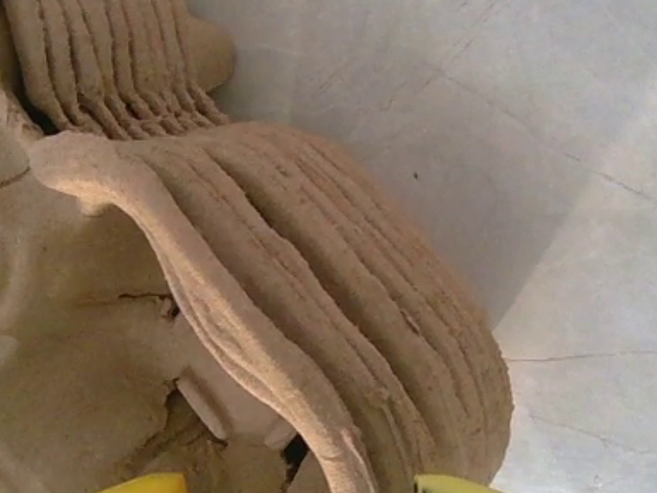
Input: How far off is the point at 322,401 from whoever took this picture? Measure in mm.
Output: 95 mm
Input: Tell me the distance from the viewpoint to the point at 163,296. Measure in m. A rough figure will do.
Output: 0.17 m
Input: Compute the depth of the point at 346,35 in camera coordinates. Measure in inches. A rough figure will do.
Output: 7 in
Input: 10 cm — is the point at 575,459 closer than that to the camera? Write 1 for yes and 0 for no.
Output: 0
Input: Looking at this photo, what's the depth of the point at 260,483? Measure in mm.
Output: 159 mm
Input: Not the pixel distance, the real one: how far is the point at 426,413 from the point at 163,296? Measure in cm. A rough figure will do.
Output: 8 cm
